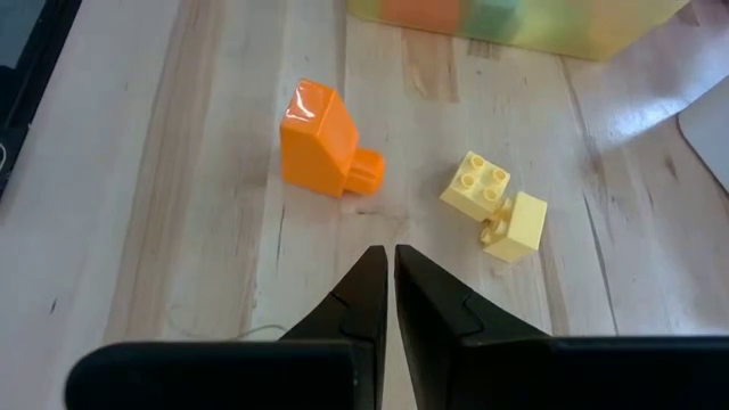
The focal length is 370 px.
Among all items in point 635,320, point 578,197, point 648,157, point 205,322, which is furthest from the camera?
point 648,157

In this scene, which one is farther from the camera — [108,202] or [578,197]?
[578,197]

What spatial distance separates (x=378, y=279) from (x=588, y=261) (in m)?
0.220

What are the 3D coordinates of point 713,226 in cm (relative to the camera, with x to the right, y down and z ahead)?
(26.1, 1.8, 27.2)

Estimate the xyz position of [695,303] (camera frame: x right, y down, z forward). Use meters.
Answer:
(0.223, 0.068, 0.246)

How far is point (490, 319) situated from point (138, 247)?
202 mm

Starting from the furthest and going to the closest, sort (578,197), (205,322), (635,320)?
1. (578,197)
2. (635,320)
3. (205,322)

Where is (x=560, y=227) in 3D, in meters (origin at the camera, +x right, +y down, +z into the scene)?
(0.135, 0.017, 0.252)

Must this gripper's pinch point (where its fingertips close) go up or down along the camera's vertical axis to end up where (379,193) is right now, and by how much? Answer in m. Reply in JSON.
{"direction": "up", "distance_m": 0.025}

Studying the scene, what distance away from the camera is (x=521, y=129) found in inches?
10.93

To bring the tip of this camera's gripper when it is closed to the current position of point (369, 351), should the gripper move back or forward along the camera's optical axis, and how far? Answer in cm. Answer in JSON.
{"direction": "back", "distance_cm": 5.6}

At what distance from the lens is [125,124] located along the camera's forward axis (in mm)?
228

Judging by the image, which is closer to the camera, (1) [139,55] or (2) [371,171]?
(2) [371,171]

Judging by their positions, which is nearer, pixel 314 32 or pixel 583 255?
pixel 583 255

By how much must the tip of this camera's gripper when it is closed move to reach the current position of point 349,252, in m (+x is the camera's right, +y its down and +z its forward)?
(-0.019, 0.011, 0.112)

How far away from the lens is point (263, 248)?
0.702 ft

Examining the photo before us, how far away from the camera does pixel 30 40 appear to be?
23.9cm

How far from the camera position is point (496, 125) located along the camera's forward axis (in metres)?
0.275

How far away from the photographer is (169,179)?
0.220 meters

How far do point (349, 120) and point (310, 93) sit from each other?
2.8cm

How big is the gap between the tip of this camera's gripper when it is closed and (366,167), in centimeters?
11.4

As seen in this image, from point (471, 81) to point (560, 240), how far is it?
0.444 feet

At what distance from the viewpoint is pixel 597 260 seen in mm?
246

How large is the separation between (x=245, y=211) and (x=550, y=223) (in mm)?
200

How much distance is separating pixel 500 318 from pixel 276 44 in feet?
0.857

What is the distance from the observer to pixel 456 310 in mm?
67

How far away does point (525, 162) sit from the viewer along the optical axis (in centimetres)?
26.7
